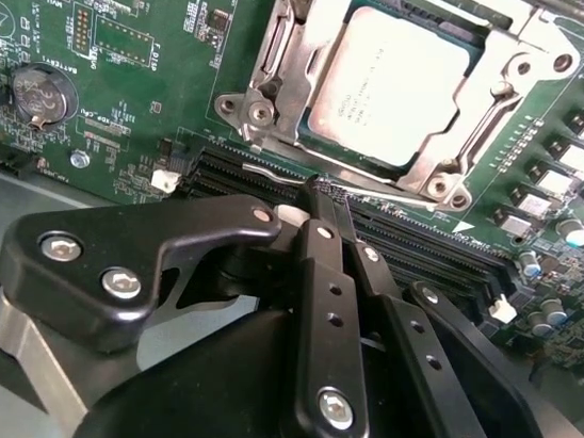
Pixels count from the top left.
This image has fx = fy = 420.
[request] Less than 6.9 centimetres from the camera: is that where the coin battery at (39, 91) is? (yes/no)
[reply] No.
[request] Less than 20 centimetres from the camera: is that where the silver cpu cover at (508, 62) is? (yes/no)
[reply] Yes.
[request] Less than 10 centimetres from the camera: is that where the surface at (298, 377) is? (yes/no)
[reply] Yes.
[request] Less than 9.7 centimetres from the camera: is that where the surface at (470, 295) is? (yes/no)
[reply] No.
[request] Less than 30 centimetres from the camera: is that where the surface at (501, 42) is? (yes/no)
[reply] Yes.
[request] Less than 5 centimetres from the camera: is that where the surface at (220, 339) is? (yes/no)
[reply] No.
